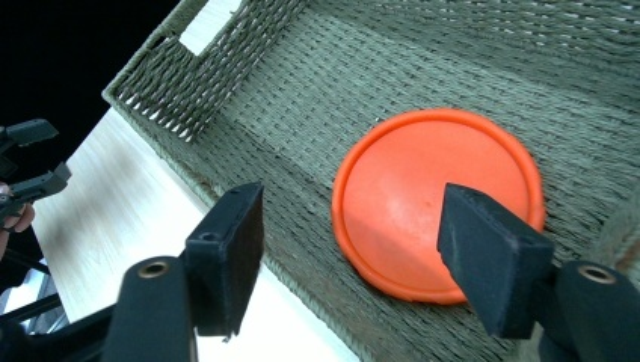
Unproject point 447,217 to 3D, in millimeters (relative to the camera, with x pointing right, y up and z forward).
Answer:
(39, -11, 100)

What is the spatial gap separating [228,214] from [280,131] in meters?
0.280

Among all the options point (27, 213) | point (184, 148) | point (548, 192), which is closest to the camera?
point (548, 192)

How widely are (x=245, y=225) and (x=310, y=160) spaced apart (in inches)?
9.65

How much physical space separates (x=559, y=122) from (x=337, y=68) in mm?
209

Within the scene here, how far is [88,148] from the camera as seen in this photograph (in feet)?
1.705

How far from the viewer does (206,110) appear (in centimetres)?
38.9

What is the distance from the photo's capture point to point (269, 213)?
323 millimetres

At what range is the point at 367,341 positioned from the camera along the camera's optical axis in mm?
154

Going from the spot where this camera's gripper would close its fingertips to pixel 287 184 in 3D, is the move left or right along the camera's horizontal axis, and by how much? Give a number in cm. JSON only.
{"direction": "left", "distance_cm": 4.0}

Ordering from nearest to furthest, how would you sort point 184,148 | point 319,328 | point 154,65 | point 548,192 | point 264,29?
point 548,192, point 319,328, point 154,65, point 184,148, point 264,29

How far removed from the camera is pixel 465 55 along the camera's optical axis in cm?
29.6

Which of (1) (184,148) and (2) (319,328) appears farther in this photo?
(1) (184,148)

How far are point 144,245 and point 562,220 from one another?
410mm

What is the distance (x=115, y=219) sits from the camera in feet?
1.398

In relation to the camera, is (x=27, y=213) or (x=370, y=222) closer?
(x=370, y=222)

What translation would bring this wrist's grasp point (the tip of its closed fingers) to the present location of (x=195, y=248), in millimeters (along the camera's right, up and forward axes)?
(-35, -8, -44)

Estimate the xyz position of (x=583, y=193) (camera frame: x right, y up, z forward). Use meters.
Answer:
(0.180, -0.009, 0.223)

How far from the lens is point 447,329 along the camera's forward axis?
225mm

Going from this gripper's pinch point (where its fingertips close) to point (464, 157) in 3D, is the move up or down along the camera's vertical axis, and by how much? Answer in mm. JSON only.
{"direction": "up", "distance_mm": 24}

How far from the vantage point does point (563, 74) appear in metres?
0.255

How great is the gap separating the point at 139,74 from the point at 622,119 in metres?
0.403

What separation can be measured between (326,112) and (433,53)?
0.382ft

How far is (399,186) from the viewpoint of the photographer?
0.845 feet

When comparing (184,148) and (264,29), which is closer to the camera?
(184,148)

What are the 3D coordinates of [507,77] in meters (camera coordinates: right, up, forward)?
(0.157, 0.086, 0.272)

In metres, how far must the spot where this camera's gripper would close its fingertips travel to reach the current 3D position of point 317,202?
0.193
